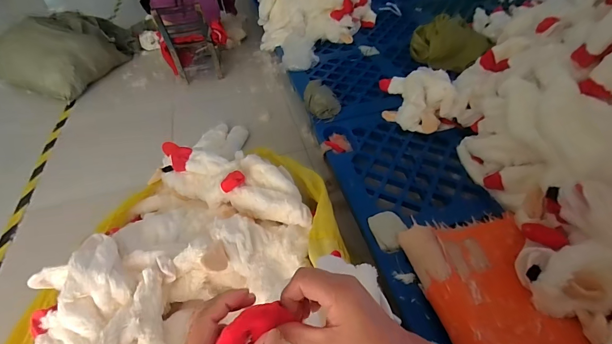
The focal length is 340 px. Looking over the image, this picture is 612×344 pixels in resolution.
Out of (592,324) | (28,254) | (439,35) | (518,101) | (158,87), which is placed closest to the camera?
(592,324)

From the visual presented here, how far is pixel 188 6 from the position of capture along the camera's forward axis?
2.05 metres

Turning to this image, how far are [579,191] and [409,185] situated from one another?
0.47m

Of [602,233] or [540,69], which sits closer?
[602,233]

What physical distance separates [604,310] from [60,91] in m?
2.74

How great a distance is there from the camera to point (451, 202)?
3.603 feet

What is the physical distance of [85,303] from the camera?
80.2 centimetres

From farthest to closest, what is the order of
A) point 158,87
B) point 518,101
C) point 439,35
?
point 158,87
point 439,35
point 518,101

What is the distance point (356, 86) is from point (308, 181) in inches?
31.23

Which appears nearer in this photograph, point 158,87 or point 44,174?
point 44,174

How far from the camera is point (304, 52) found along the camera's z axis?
1.82m

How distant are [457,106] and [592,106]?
46.3 cm

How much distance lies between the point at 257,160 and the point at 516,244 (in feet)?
2.56

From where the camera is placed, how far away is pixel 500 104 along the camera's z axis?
1134 mm

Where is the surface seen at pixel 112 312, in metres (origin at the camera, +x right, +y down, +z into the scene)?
(-0.462, 0.337, 0.816)

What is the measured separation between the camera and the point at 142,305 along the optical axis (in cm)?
78.3

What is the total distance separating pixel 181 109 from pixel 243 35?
1.01m

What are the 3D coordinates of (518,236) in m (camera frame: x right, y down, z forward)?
(0.586, 0.177, 0.943)

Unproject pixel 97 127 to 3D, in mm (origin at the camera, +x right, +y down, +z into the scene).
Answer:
(-1106, -236, 1816)

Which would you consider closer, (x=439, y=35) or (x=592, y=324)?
(x=592, y=324)

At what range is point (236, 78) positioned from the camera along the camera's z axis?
2.19 meters

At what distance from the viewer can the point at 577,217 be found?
81.2 cm

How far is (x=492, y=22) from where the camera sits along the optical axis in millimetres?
1965
